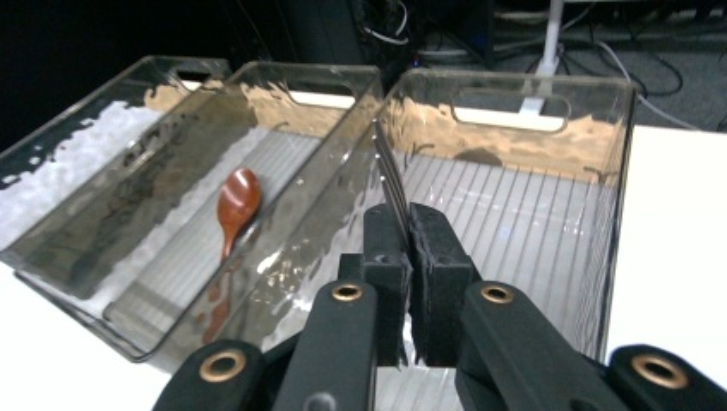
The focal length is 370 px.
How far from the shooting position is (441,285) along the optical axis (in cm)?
7.5

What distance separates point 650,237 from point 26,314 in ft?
1.619

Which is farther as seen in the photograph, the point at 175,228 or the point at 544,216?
the point at 175,228

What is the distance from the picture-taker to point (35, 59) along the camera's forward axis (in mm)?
861

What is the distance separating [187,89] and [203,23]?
96.7cm

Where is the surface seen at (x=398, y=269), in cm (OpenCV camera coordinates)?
(0.7, 1.3, 7.5)

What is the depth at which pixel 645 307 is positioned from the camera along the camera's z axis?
8.38 inches

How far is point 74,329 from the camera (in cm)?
30.1

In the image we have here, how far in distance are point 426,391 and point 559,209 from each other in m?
0.157

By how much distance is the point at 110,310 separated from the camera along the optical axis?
0.997ft

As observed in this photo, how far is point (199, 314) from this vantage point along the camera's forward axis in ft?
0.647

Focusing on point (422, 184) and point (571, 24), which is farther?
point (571, 24)

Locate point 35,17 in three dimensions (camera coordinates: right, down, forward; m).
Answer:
(-0.752, -0.431, 0.852)

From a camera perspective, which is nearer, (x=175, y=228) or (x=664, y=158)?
(x=664, y=158)

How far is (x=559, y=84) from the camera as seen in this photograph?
24.5cm

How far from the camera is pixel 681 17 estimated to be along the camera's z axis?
138.9 cm

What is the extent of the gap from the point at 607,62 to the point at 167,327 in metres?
1.614

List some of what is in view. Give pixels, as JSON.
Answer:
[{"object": "fork", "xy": [388, 168]}]
